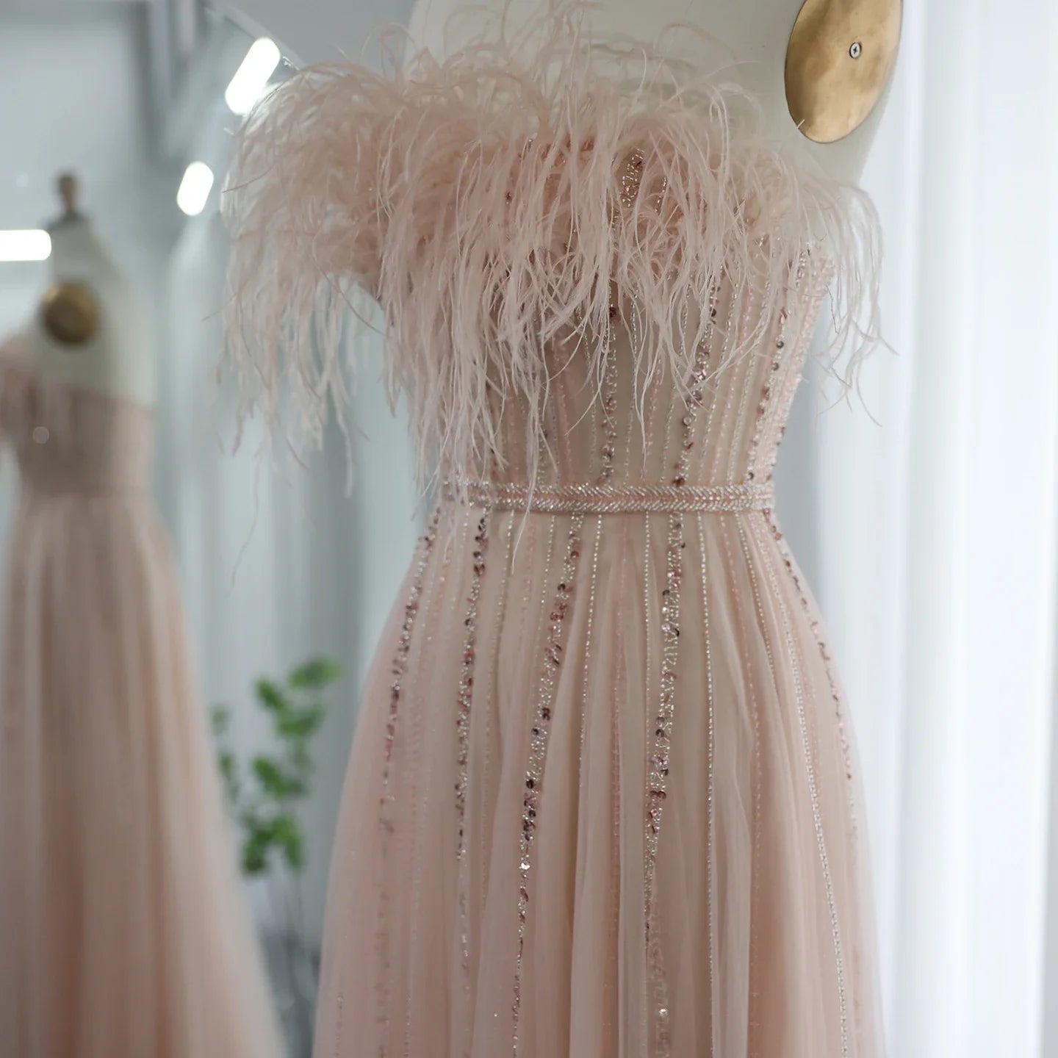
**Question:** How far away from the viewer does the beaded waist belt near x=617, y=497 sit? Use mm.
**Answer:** The camera is 1103 millimeters from the beaded waist belt near x=617, y=497.

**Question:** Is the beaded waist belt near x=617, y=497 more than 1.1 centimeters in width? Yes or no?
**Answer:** yes

